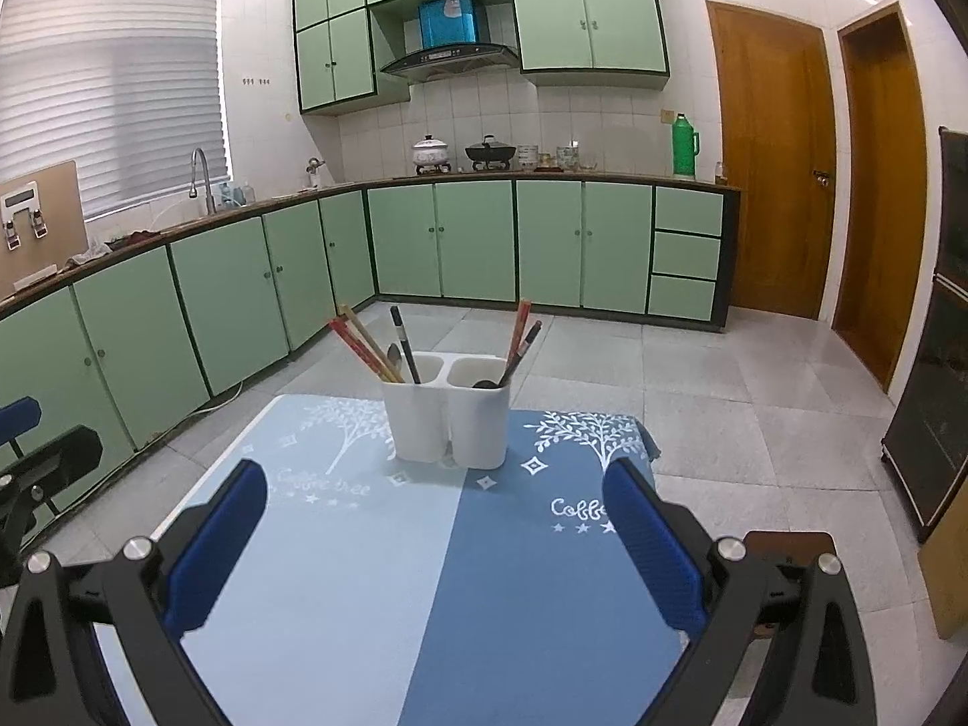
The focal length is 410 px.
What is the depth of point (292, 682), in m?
0.250
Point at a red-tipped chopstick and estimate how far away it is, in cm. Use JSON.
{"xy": [339, 324], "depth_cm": 41.5}
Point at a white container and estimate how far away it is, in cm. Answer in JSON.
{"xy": [475, 414], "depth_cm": 45.4}
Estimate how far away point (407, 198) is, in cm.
231.5
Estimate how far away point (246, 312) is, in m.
1.707
